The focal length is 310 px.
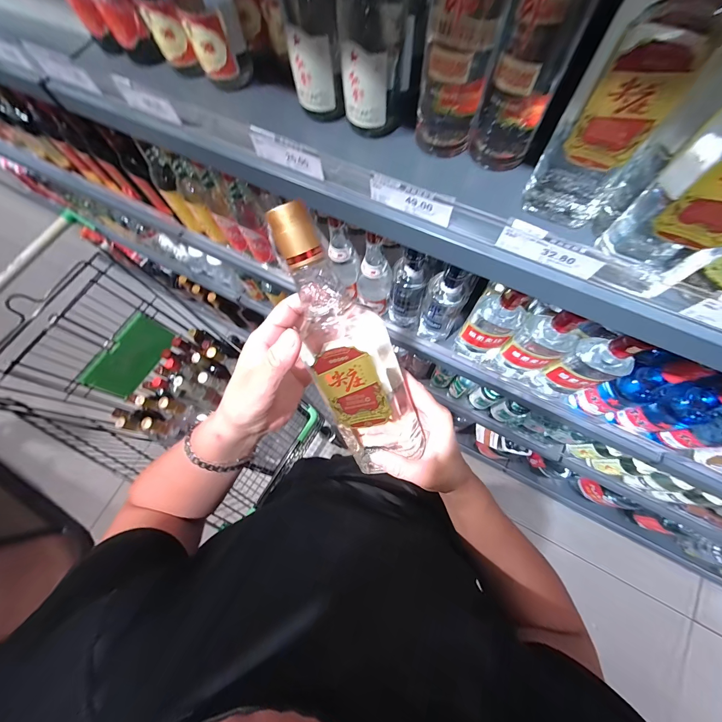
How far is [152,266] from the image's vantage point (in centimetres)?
144.3

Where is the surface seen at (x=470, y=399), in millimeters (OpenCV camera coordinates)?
(335, 118, 938)

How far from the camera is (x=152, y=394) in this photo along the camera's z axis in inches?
40.14

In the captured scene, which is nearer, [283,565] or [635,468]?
[283,565]

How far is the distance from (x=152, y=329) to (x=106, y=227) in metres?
0.555

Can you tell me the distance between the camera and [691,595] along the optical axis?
116.7 centimetres

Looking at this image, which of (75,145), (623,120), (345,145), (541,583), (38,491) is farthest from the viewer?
(38,491)

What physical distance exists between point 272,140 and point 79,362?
87.9 centimetres

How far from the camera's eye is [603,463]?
0.833 m

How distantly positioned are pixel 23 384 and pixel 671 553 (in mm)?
2203

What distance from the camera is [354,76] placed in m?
0.345

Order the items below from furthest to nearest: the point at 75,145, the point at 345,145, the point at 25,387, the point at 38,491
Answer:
the point at 38,491, the point at 25,387, the point at 75,145, the point at 345,145

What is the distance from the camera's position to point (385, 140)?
421 mm

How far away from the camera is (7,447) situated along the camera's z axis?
1455 millimetres

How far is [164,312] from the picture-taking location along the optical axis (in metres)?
1.010

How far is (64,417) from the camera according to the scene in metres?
0.896

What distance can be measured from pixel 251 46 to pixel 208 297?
996mm

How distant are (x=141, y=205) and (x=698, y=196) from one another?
3.499 feet

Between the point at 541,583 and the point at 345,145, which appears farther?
the point at 345,145

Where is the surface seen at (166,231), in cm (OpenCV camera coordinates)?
(-63.7, -42.2, 99.8)

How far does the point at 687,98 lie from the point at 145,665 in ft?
1.791

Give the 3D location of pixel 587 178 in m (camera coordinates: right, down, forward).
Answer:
(0.242, -0.194, 0.326)

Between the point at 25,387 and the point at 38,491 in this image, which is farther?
the point at 38,491
